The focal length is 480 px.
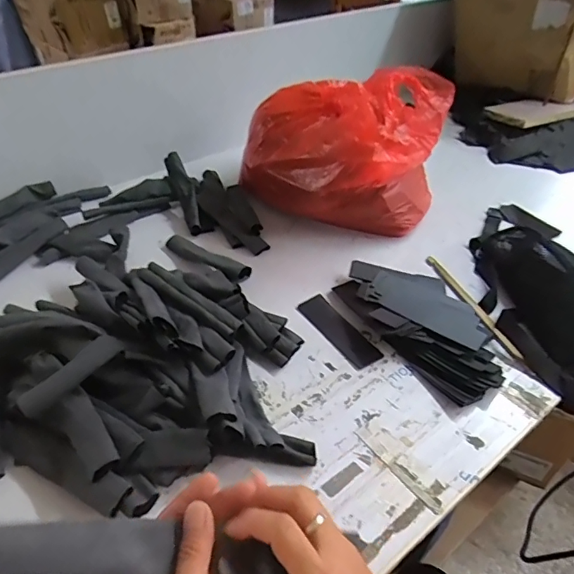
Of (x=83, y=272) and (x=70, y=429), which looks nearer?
(x=70, y=429)

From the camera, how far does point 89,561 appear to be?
286mm

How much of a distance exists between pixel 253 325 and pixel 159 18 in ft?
6.626

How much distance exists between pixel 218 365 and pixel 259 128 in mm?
467

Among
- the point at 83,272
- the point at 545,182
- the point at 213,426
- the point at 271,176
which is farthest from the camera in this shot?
the point at 545,182

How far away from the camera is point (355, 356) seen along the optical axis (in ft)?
2.219

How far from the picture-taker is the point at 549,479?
1229 millimetres

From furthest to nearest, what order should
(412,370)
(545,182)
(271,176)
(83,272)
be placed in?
(545,182)
(271,176)
(83,272)
(412,370)

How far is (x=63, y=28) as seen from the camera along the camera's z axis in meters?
2.026

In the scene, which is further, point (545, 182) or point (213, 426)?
point (545, 182)

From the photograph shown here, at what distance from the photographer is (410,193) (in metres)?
0.892

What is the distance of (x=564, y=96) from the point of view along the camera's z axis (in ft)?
4.691

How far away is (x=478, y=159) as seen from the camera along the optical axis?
4.027ft

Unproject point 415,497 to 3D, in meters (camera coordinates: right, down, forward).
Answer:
(0.141, 0.230, 0.521)

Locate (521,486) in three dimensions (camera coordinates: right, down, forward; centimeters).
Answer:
(60.9, 51.7, 123.3)

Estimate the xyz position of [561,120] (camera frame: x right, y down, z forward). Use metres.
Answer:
(0.735, -0.445, 1.272)

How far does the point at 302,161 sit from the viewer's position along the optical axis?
76.3cm

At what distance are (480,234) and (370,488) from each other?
55.8 centimetres

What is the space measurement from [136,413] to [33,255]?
1.382 ft

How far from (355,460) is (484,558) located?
2.929ft

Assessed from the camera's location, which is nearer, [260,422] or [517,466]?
[260,422]

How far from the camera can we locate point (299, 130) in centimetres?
80.1

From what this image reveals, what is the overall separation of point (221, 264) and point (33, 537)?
20.69 inches
